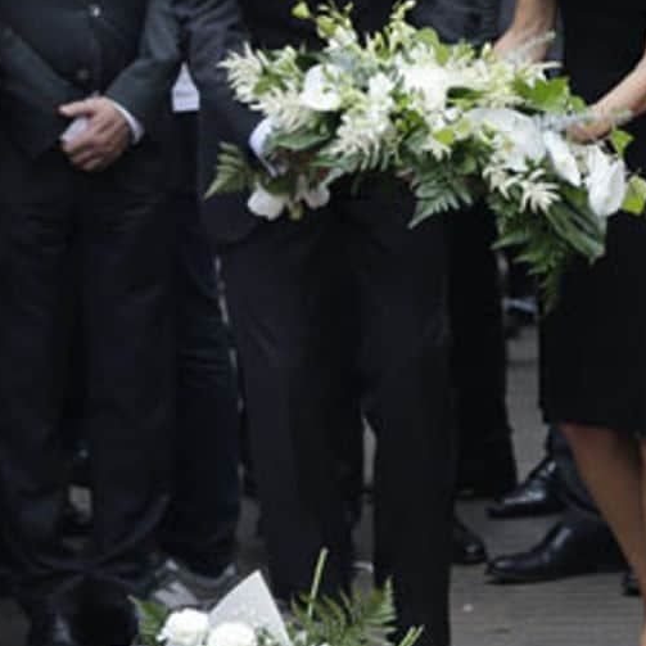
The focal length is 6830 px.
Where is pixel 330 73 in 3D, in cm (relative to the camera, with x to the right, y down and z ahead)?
(2, -58, 1595)

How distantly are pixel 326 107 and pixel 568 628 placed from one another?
148 inches

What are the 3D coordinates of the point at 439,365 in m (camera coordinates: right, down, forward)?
(0.30, 0.11, 17.27)

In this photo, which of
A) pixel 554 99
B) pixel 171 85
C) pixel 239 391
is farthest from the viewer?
pixel 239 391

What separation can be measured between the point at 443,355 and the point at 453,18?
877mm

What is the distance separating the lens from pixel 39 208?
61.4 feet

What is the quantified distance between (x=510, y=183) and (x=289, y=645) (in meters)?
2.41

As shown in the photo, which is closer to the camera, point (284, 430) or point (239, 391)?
point (284, 430)

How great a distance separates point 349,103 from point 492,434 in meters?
6.36

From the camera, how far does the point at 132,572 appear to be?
1921cm

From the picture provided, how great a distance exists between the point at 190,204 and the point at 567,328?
119 inches

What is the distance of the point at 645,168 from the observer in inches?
671

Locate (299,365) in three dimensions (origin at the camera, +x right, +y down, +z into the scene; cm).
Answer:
(-6, 11, 1729)

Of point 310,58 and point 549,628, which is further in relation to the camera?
point 549,628

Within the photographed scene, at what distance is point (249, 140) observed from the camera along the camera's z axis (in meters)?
16.8

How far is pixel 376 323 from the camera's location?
56.4ft

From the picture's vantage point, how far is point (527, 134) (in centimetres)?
1581

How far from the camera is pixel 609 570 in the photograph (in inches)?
803

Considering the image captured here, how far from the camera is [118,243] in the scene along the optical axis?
18.9m

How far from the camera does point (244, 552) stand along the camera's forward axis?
21427mm

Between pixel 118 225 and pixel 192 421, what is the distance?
4.59 ft

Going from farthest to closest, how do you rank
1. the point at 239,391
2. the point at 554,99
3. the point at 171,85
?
the point at 239,391 → the point at 171,85 → the point at 554,99

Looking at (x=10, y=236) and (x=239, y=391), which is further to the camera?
(x=239, y=391)
